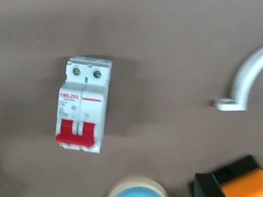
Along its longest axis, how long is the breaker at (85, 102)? 3.1 in
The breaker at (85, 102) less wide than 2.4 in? Yes
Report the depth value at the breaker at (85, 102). 11.1 in
